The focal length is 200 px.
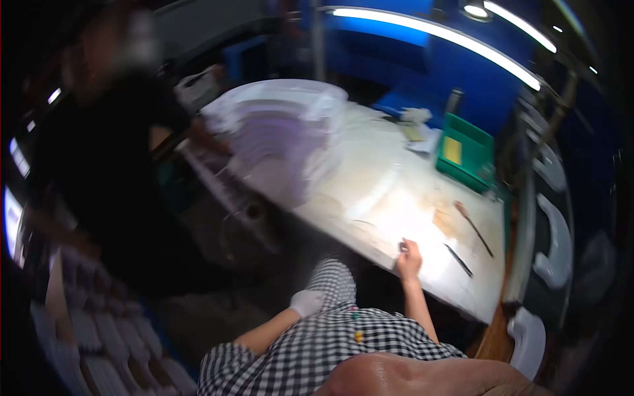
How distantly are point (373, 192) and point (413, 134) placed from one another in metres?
0.37

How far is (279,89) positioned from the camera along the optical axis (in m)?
0.57

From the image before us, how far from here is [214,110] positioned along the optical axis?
452 millimetres

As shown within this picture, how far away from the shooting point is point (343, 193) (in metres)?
0.67

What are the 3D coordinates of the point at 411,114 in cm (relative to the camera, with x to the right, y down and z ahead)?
(48.1, -45.4, 91.6)

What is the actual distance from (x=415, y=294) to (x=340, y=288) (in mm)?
238

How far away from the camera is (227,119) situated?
49.1 centimetres

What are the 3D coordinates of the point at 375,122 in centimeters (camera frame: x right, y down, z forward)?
(26.4, -36.6, 87.7)

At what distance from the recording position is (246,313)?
1176 mm

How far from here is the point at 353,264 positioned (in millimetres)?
1737

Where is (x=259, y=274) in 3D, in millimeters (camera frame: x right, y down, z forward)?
(-414, 507, 1297)

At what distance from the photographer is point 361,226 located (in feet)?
2.02

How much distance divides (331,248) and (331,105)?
1.22 metres

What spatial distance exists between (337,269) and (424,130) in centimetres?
72.4

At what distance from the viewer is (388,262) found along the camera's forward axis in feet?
1.83

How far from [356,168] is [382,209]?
0.593ft

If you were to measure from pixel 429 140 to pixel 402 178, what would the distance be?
0.888 ft

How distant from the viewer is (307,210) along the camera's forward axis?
0.66m
